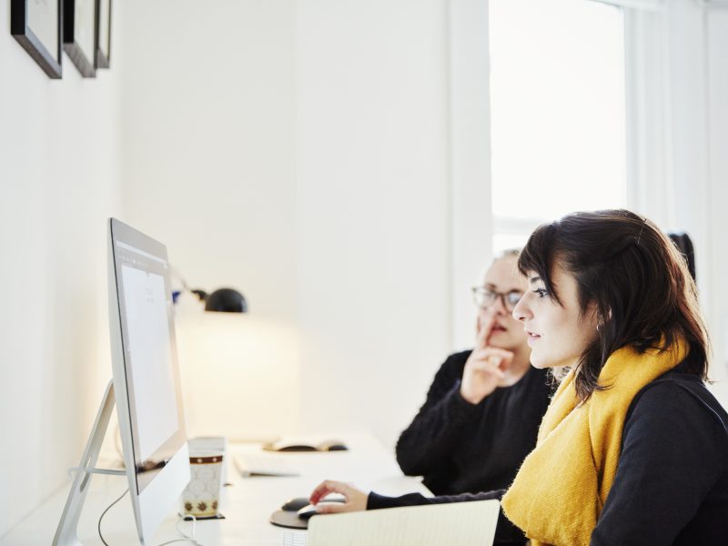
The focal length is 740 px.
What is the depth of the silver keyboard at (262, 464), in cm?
182.5
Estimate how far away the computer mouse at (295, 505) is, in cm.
142.9
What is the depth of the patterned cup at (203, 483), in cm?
135.6
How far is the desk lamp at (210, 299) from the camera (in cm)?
213.5
